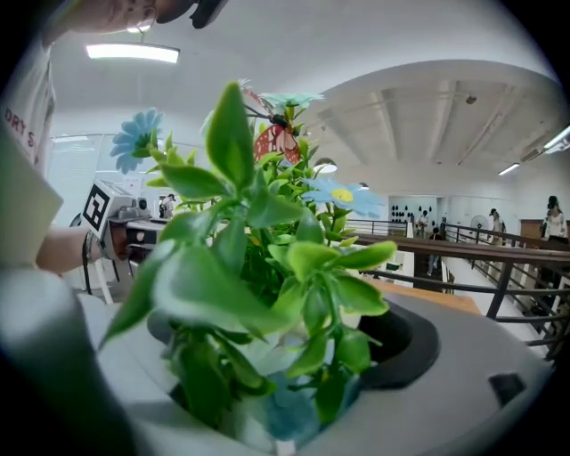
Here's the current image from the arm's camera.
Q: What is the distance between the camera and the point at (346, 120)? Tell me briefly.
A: About 2.89 m from the camera.
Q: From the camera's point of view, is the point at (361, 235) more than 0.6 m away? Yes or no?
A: yes
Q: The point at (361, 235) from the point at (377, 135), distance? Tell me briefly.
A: That's roughly 4.51 m.
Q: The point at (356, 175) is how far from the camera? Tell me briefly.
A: 5.80 m.
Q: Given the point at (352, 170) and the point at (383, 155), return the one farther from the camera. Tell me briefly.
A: The point at (352, 170), by depth.
